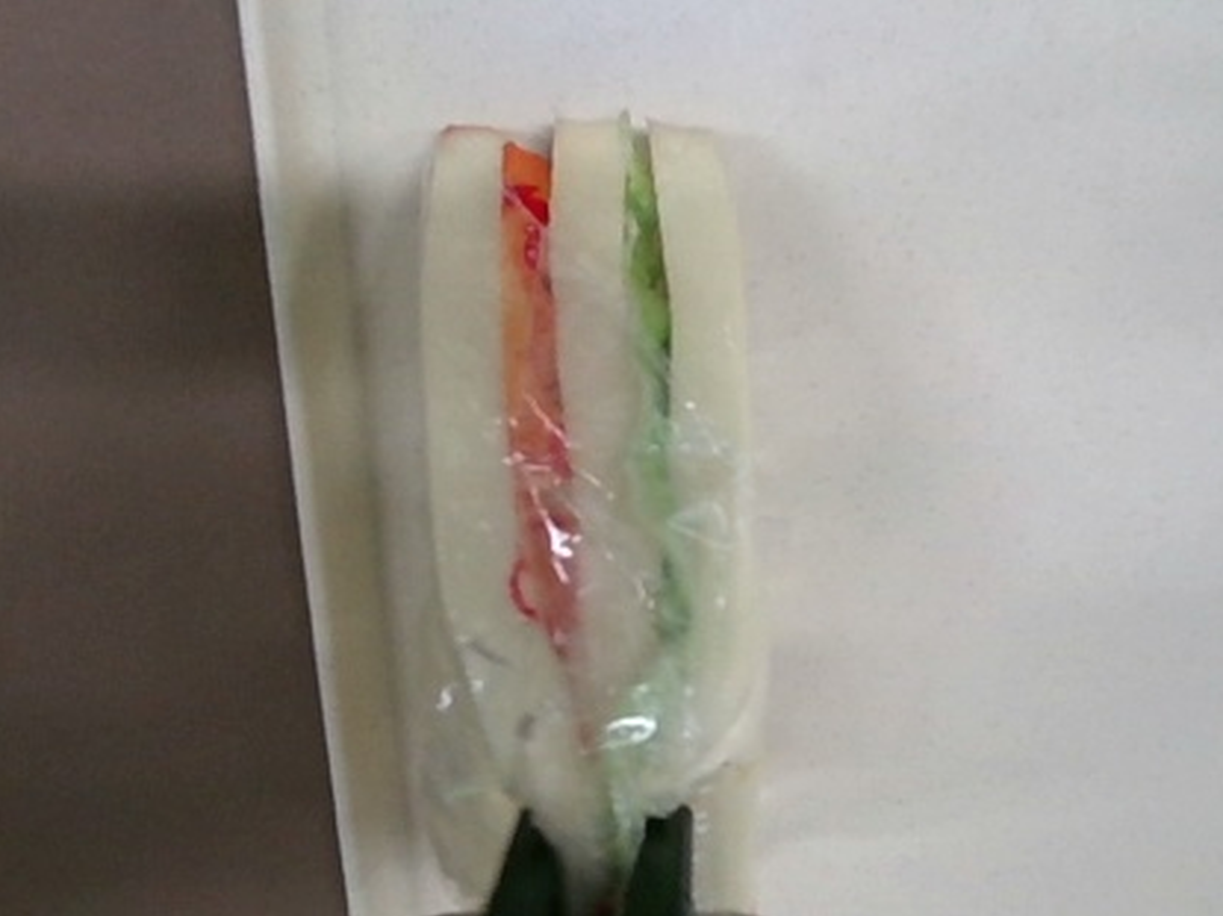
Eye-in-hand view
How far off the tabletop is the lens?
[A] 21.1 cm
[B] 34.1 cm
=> A
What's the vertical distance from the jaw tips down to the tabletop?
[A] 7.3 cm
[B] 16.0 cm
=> A
